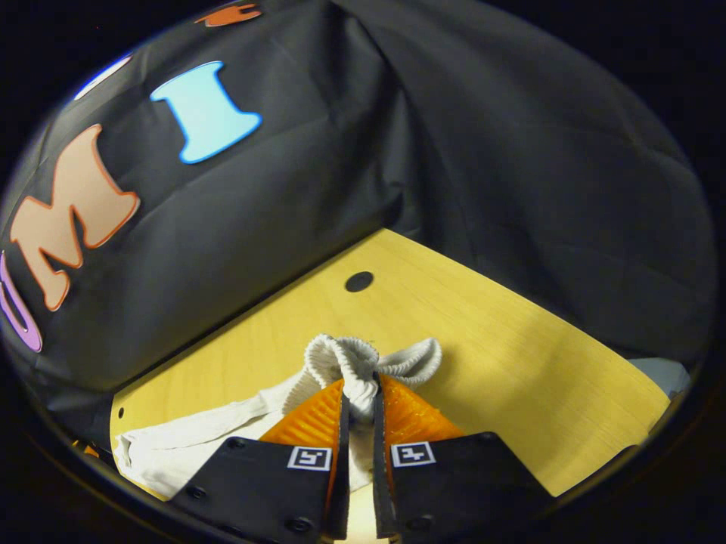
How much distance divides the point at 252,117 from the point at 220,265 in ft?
1.126

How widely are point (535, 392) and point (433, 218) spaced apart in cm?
57.3

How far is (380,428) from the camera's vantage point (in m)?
0.078

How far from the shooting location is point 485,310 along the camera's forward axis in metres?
0.254

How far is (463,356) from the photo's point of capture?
0.707ft

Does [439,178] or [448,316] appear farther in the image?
[439,178]

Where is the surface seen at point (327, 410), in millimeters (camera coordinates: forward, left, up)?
(92, 16, -71)

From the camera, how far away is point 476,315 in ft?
0.834

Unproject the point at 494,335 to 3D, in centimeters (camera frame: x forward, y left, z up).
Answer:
(21.9, -13.9, -7.5)

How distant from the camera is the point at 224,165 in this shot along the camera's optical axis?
1.173 feet

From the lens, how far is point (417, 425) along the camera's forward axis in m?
0.079

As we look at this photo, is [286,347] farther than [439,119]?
No

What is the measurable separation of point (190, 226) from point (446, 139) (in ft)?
2.017

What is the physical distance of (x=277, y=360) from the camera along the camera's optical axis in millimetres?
307

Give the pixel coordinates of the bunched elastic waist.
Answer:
(357,363)

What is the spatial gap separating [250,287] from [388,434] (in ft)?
1.554

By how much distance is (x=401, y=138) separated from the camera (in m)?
0.509

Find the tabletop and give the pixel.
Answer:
(358, 281)
